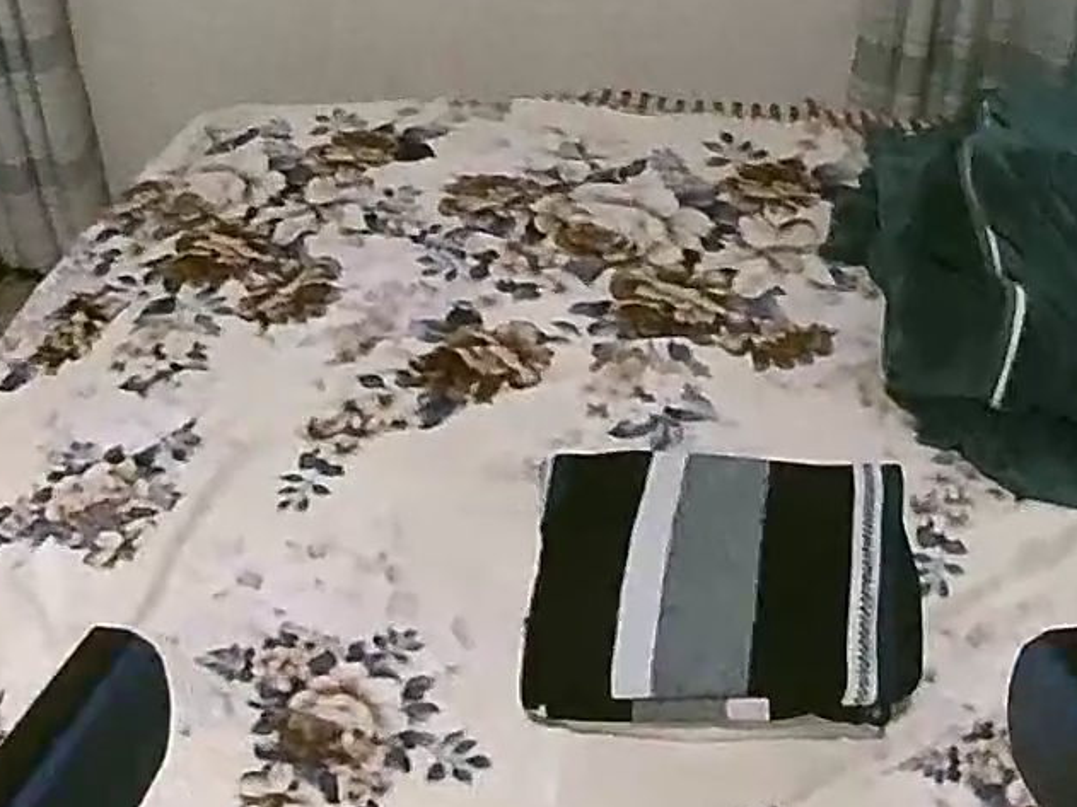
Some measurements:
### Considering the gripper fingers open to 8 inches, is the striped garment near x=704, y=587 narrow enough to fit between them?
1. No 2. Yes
1

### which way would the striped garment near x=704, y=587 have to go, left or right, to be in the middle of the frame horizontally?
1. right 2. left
2

